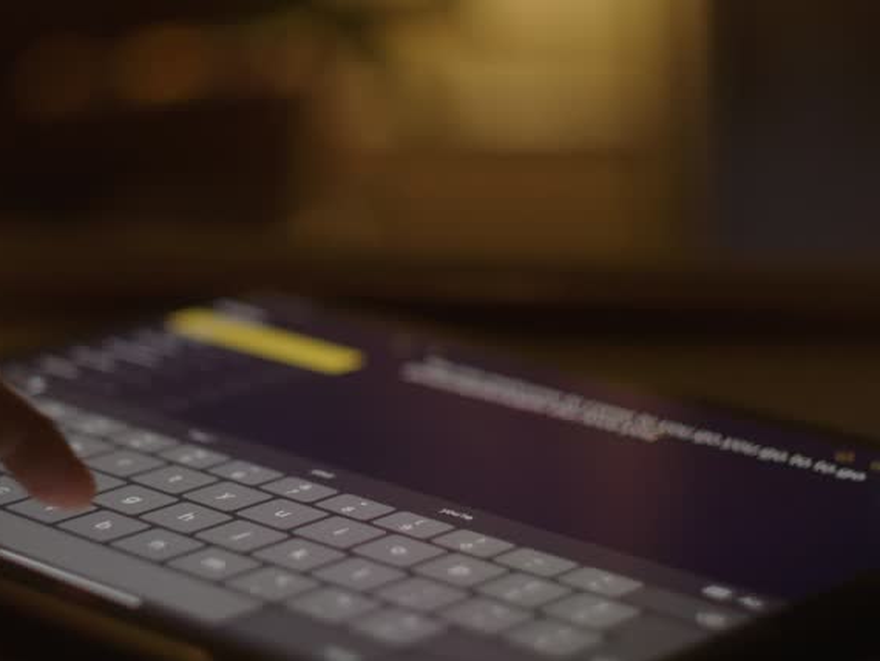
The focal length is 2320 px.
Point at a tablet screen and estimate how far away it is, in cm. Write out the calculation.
Location: (517, 444)
Edge pixels: (73, 351), (876, 530)
Size in the image = √((876 - 73)² + (530 - 351)²) = 823 px
Physical size ≈ 20.0 cm
Depth = focal length × physical size / size in the image = 2320 × 20.0 / 823 = 56.4 cm
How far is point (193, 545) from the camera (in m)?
0.497
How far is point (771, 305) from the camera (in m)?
0.763
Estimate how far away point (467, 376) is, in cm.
62.0
